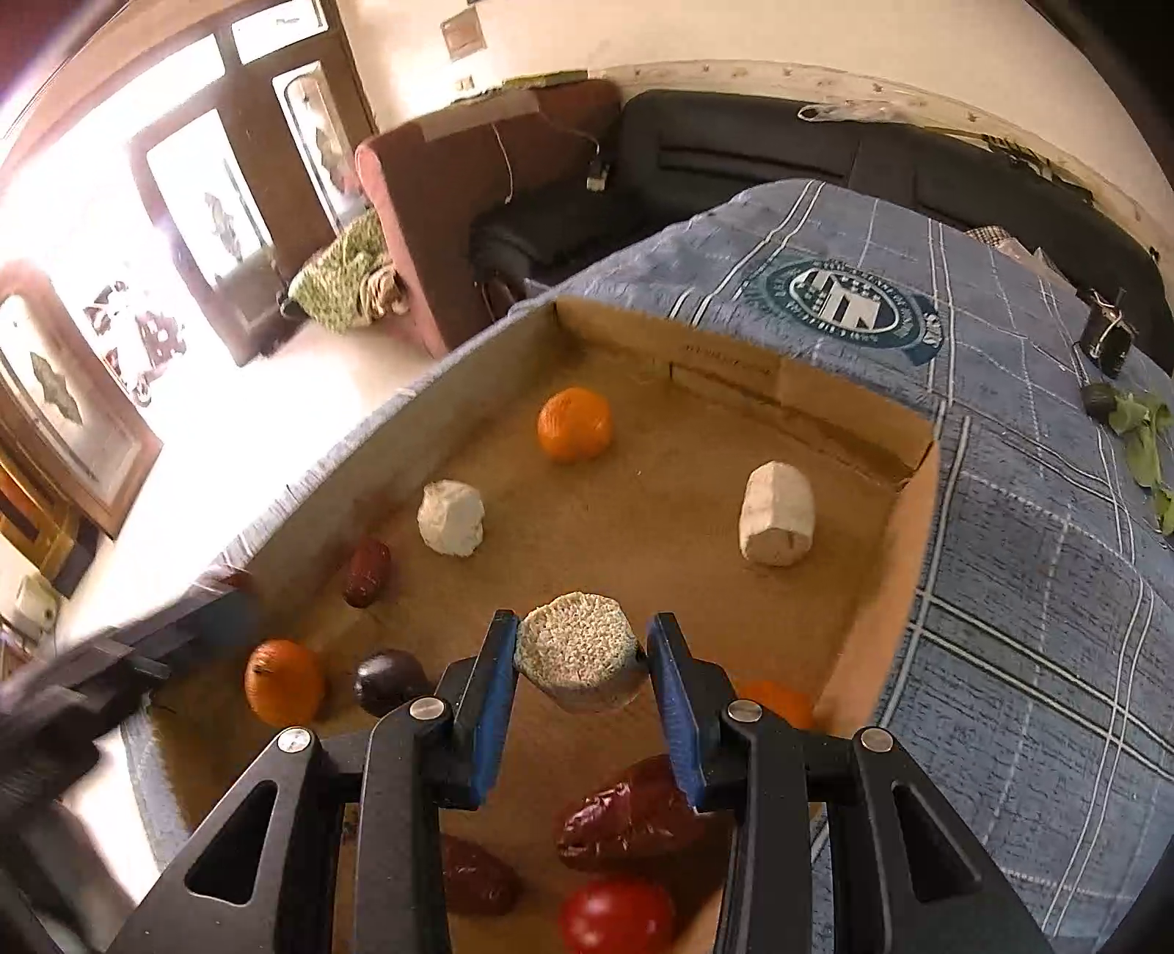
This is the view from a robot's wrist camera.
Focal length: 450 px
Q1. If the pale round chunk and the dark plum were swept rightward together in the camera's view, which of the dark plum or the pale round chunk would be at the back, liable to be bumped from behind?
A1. the dark plum

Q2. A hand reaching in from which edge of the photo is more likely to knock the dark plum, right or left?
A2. left

